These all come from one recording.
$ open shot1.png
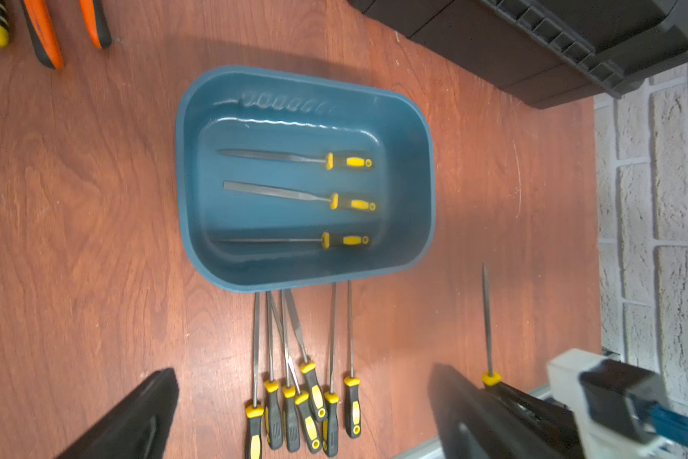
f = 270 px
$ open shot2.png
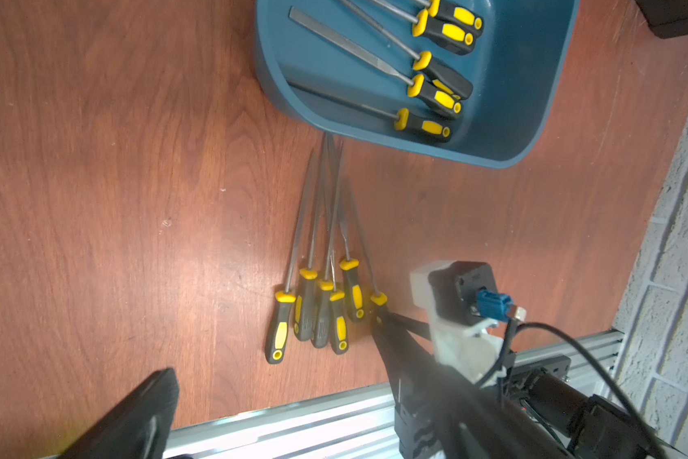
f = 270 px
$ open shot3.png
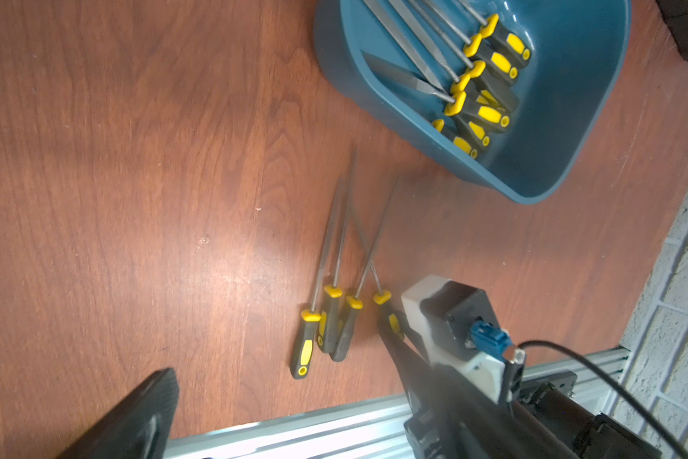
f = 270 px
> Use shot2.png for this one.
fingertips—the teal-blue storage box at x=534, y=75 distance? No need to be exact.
Around 29 centimetres.
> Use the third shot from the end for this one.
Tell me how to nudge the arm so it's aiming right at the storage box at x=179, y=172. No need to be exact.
Left by 9 centimetres, up by 3 centimetres.
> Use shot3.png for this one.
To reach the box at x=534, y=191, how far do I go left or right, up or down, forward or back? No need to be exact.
Right by 20 centimetres, up by 0 centimetres, forward by 16 centimetres.
